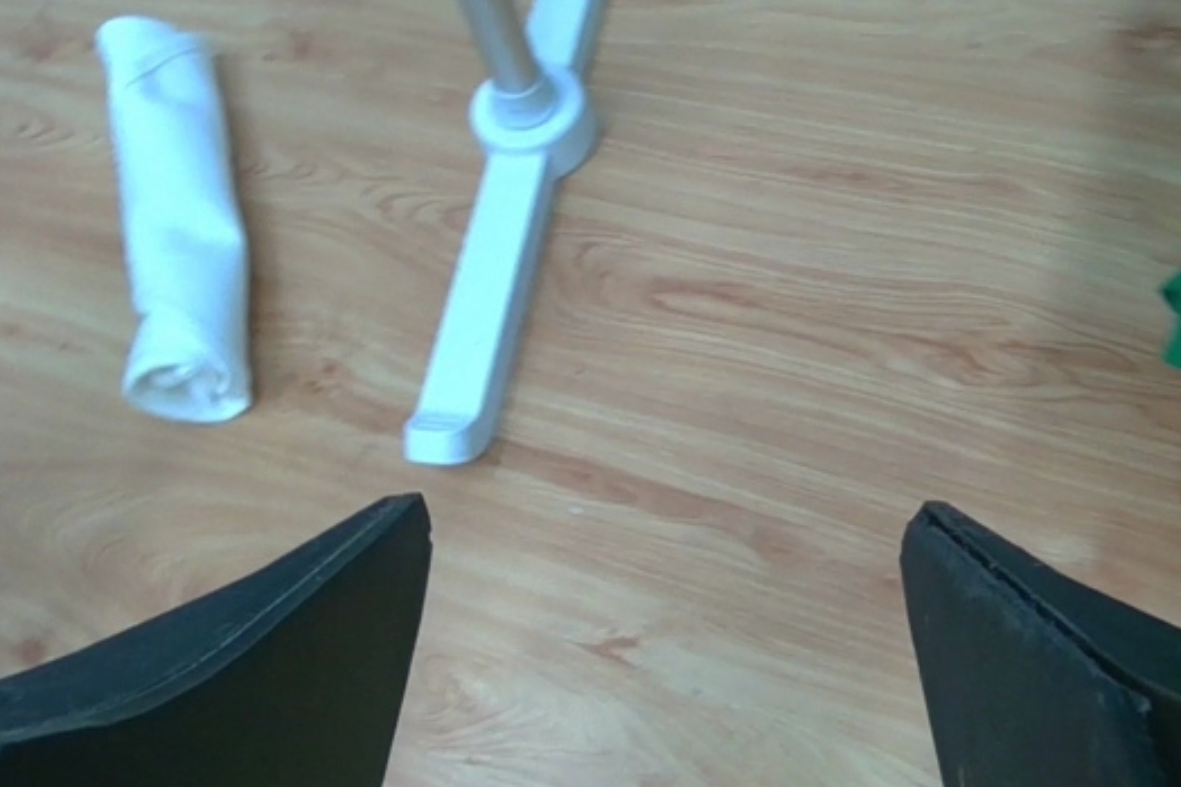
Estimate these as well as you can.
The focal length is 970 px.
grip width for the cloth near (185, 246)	5.6 centimeters
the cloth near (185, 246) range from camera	45.9 centimeters
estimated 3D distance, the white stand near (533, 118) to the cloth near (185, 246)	17.6 centimeters
